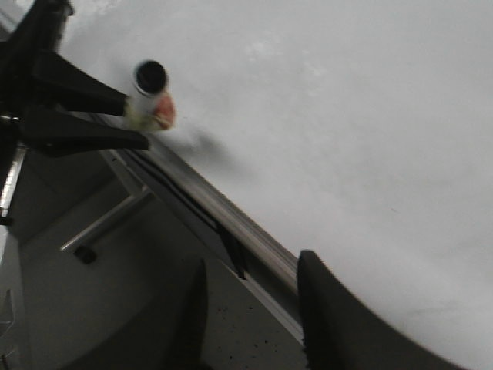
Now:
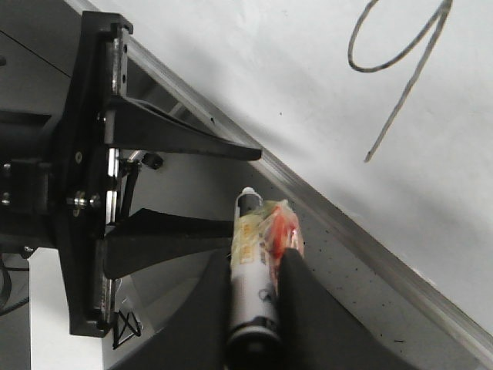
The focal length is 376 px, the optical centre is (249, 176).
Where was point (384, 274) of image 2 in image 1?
[254, 249]
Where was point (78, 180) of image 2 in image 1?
moved
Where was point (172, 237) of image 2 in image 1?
moved
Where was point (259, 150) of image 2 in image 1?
moved
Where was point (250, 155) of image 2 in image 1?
moved
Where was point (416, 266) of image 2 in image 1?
[277, 236]
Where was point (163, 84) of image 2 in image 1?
hidden
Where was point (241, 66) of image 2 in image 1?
hidden
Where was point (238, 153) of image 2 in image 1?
moved
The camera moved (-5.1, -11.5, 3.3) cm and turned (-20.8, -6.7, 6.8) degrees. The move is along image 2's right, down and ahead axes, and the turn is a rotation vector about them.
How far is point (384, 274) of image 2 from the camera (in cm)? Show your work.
Same point in image 1: (254, 249)
Lens distortion: small
Without the rotation = (254, 249) rotated by (20.8, 6.7, -6.8) degrees = (299, 107)
Disparity in y = 107 − 274 = -167 px
Pixels from centre = 107 − 176 = -69 px
Depth = (focal length × move down − pixels from centre × move ahead) ÷ disparity = (376 × (-11.5) − (-69) × 3.3) ÷ (-167) = (-4324 − (-227.7)) ÷ (-167) = -4096.3 ÷ (-167) = 24.5 cm
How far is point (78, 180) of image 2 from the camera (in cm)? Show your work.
Same point in image 1: it moved, so can't triangulate
Depth ≈ 18.2 cm
